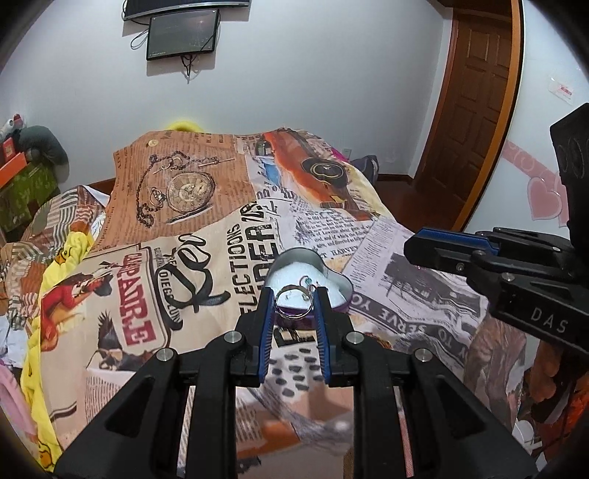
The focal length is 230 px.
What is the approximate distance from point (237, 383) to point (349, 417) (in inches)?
5.36

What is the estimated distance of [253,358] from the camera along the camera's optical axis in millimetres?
71

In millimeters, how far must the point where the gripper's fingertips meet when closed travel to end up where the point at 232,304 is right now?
123

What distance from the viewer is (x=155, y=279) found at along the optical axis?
9.52 inches

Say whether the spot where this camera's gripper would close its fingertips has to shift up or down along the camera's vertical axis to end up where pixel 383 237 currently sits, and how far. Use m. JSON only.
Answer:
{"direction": "up", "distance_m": 0.034}

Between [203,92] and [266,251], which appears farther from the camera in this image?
[203,92]

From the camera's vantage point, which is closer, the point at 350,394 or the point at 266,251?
the point at 350,394

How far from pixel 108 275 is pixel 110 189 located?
2.161ft

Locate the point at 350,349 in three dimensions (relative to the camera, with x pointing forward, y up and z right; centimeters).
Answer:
(7.3, -4.0, 2.0)

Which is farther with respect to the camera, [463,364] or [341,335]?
[463,364]

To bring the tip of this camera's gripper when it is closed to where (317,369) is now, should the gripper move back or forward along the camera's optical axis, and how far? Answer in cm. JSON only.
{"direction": "forward", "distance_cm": 5.1}

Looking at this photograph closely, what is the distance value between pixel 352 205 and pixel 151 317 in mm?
547

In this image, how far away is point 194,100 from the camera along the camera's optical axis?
104.5 cm

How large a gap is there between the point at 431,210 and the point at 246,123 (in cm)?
170.4

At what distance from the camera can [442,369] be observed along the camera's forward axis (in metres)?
0.05

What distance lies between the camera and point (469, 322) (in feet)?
0.71

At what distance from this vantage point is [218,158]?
0.57 m

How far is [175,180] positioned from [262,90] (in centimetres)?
99.7

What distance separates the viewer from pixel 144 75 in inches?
31.68

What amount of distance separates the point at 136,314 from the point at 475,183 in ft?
4.43

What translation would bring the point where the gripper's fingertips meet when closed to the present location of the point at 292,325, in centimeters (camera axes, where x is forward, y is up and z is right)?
(8.9, -5.5, -0.3)

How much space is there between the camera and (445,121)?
1.46m

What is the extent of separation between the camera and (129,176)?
0.46 m

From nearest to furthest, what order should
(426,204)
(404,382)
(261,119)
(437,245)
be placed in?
(404,382)
(437,245)
(261,119)
(426,204)

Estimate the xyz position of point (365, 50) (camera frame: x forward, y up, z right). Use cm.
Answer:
(111.9, 130.0, 48.9)

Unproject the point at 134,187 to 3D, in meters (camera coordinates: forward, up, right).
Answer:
(0.455, 0.125, -0.404)

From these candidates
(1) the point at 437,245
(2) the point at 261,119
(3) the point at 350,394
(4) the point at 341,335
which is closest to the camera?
(4) the point at 341,335
